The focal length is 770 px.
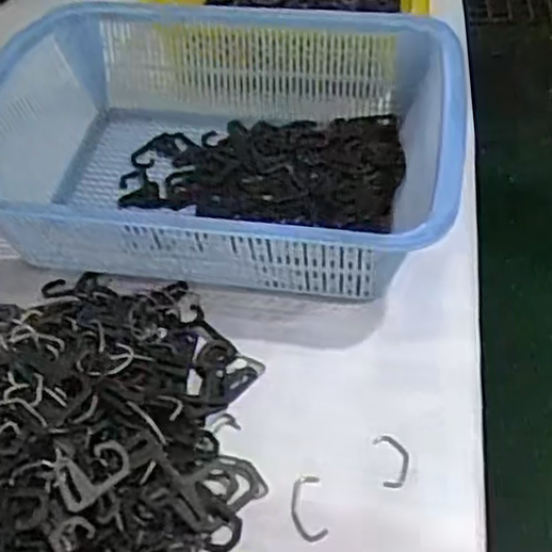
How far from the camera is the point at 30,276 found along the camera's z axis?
0.577 m

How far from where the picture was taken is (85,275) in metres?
0.571

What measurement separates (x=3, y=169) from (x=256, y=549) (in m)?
0.331

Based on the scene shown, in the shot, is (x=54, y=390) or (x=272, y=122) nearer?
(x=54, y=390)

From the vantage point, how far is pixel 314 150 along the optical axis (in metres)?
0.652

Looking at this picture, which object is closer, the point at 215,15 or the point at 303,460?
the point at 303,460

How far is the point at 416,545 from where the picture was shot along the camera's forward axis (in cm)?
44.8

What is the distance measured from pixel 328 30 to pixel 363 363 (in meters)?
0.287

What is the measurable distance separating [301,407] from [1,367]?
0.191 metres

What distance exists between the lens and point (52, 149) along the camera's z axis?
24.88 inches

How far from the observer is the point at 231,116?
27.25 inches

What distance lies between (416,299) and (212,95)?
10.99 inches

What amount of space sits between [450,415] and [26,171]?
36.2 centimetres

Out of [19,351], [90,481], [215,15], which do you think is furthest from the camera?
[215,15]

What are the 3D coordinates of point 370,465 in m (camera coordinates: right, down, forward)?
(0.058, 0.116, 0.481)

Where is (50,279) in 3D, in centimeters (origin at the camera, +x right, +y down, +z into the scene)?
(-16.9, 0.3, 57.5)

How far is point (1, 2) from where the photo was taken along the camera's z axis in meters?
0.822

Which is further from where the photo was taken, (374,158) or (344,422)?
(374,158)

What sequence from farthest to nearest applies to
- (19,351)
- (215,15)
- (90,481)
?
(215,15) → (19,351) → (90,481)

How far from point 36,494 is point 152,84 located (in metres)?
0.385

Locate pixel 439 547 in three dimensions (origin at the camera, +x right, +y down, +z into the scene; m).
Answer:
(0.093, 0.154, 0.447)

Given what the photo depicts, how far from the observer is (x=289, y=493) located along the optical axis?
470mm

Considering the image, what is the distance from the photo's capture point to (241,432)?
1.616 feet
